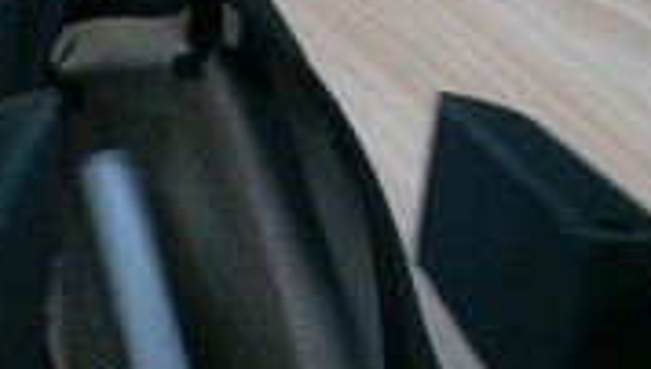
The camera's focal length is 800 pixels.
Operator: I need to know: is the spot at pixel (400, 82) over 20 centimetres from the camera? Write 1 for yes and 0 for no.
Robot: 1
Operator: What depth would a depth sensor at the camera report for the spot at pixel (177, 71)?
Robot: The camera is 24.1 centimetres from the spot at pixel (177, 71).
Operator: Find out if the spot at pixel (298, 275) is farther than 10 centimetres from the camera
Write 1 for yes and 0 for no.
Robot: 1
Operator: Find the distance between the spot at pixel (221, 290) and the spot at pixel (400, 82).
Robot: Around 9.3 centimetres, point to point.
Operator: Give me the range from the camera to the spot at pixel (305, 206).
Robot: Looks like 21.6 centimetres.
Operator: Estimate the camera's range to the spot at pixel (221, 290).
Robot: About 20.6 centimetres.
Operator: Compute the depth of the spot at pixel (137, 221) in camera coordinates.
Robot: That's 20.1 centimetres.
